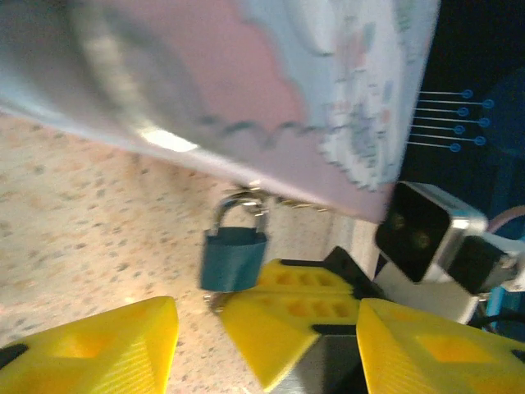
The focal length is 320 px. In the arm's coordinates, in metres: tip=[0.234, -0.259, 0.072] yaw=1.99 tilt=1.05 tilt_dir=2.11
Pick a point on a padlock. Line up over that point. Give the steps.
Padlock: at (234, 250)
Where the gripper would land: (127, 256)
Gap right in the picture ≈ 0.018 m
Gap up in the picture ≈ 0.005 m
Picture right, in the arm's axes = (cos(yaw), sin(yaw)) = (cos(1.99), sin(1.99)) = (-0.407, 0.913)
Picture up, in the arm's axes = (-sin(yaw), cos(yaw)) = (-0.913, -0.407)
Move = gap right * picture right + gap up * picture up = 0.018 * (-0.407, 0.913) + 0.005 * (-0.913, -0.407) = (-0.012, 0.014) m
Goal = tip + move = (0.234, -0.259) + (-0.012, 0.014) = (0.222, -0.245) m
Distance to move = sqrt((-0.012)^2 + 0.014^2) = 0.018 m
Already lined up (within 0.02 m)? 0.018 < 0.02, so yes
